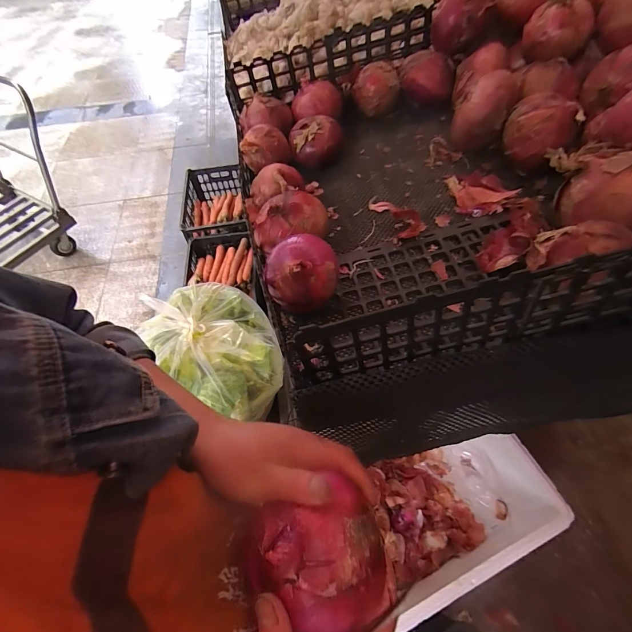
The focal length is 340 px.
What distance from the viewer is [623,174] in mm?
342

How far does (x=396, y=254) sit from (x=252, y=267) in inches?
42.09

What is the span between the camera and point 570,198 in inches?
15.14

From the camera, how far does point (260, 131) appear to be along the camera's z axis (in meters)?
0.563

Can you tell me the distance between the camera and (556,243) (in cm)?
33.8

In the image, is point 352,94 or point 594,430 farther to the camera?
point 594,430

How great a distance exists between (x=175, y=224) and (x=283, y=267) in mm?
2085

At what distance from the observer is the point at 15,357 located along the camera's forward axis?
6.33 inches

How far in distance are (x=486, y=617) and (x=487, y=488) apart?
0.327m

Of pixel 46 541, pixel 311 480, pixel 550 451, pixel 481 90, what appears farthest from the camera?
pixel 550 451

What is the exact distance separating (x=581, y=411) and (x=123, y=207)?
2.694m

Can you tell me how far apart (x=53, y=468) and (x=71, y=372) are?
0.046 m

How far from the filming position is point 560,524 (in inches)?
30.87

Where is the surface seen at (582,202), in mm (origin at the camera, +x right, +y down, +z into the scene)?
(291, -125, 366)

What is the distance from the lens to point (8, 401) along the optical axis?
5.86 inches

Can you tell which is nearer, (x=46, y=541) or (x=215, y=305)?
(x=46, y=541)

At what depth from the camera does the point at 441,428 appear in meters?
0.412

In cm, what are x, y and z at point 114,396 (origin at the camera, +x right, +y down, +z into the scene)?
(-11.0, 4.4, 18.3)

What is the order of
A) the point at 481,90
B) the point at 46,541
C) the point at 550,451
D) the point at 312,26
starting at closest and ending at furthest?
the point at 46,541 → the point at 481,90 → the point at 312,26 → the point at 550,451

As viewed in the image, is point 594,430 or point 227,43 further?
point 594,430

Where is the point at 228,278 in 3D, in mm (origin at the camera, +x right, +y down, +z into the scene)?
(-379, -162, 1447)

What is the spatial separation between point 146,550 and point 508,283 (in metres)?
0.317

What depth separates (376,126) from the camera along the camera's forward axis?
664mm
